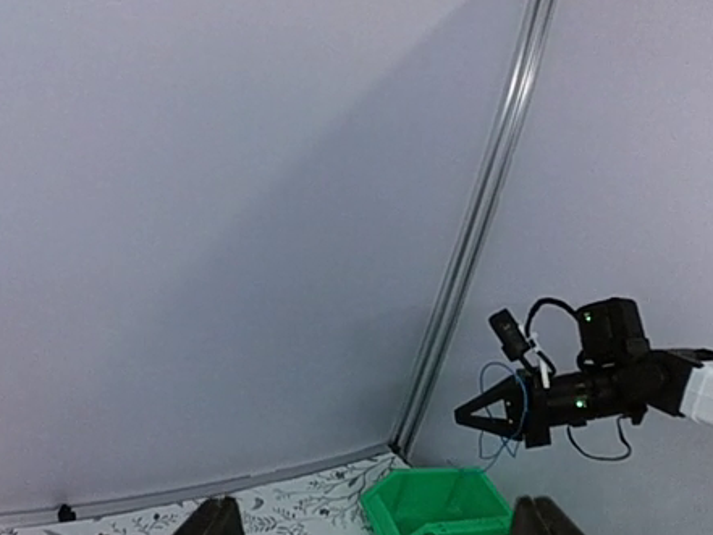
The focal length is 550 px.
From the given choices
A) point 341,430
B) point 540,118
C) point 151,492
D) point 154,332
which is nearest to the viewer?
point 154,332

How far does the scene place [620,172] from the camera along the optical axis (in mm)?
669

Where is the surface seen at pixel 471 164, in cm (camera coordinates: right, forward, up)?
(16.9, 79.2, 15.2)

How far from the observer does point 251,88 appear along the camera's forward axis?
53.6cm

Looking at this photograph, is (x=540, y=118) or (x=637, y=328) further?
(x=540, y=118)

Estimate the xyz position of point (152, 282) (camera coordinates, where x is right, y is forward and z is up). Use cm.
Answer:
(-21.4, 55.4, -1.6)

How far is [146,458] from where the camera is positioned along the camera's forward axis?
634 millimetres

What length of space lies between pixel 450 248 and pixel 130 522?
59.5 centimetres

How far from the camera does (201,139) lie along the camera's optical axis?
0.526 m

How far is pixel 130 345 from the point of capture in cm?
56.4

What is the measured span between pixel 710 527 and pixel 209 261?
69.6 cm

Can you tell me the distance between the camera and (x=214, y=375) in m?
0.652

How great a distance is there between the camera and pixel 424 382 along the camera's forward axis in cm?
90.0

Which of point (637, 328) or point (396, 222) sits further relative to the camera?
point (396, 222)

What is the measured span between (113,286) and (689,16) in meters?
0.770

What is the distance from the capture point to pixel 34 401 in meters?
0.514

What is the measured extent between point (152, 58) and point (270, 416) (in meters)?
0.490

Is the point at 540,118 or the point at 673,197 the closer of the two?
the point at 673,197

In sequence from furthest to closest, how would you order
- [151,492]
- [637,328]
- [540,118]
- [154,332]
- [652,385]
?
1. [540,118]
2. [151,492]
3. [154,332]
4. [637,328]
5. [652,385]

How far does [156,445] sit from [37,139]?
0.396 meters

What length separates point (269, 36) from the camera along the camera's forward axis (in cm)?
52.3

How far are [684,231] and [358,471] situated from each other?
58.4 centimetres

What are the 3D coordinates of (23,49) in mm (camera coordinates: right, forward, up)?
(-286, 386, 182)
